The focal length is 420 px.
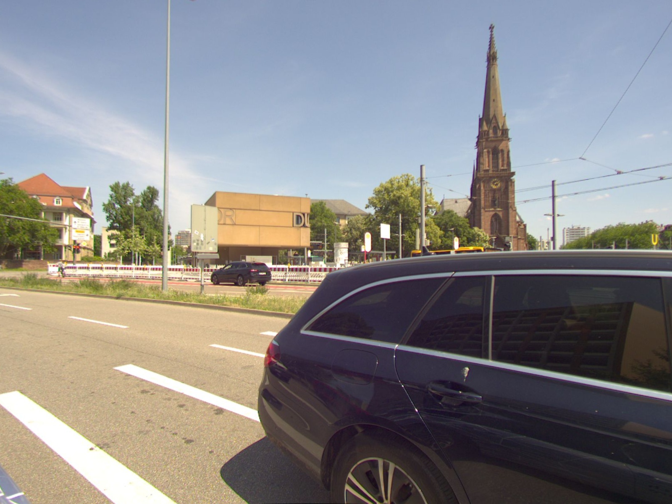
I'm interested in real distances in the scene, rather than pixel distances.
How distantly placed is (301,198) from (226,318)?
3086 cm

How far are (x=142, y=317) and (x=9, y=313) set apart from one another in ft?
15.9

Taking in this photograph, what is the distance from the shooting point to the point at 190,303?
1289 cm

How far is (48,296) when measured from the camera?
1756 centimetres

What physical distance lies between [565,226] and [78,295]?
63.1ft

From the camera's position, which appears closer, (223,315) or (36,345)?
(36,345)

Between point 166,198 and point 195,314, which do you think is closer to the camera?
point 195,314

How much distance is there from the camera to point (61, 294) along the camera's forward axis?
17709 mm

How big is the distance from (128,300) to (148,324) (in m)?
6.06

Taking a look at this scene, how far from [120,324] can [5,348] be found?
102 inches

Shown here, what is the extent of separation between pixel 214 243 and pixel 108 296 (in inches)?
191

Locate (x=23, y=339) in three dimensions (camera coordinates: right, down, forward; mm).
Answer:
(-5995, 1623, 7665)

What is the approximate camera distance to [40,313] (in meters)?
11.6

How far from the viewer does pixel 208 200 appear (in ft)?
135

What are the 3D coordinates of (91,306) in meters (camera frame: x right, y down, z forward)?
(-8.16, 1.75, 13.46)

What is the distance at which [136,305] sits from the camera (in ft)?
45.1

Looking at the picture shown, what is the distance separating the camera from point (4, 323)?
9623mm

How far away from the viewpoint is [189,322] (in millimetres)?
9613

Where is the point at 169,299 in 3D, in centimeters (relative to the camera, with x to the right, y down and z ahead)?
(-563, 154, 1376)

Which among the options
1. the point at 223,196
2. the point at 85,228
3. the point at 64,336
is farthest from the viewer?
the point at 85,228

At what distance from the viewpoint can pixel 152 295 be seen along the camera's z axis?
15356 mm

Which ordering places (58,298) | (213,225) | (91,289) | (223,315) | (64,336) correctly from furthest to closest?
(91,289), (58,298), (213,225), (223,315), (64,336)

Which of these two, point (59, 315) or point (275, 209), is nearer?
point (59, 315)
